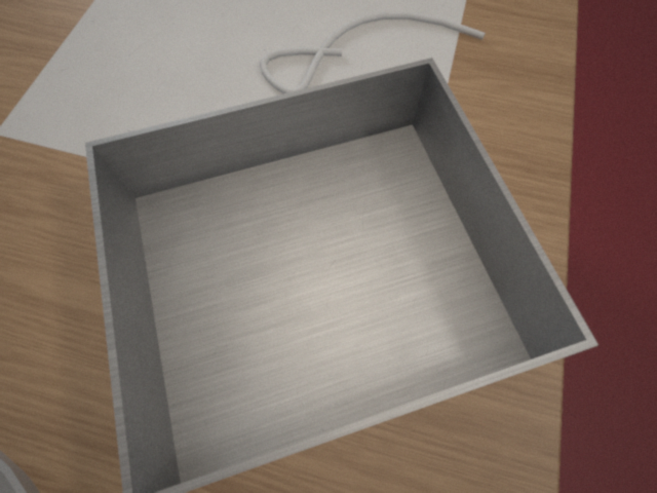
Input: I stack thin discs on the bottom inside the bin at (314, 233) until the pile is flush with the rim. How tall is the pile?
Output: 6 centimeters.
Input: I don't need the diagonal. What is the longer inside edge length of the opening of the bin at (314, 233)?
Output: 22 centimeters.
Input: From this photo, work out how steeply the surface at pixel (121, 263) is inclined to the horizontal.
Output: 90 degrees.
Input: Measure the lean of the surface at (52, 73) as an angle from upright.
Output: 90 degrees.
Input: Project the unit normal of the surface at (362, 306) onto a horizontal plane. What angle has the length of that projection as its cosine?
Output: 90 degrees.
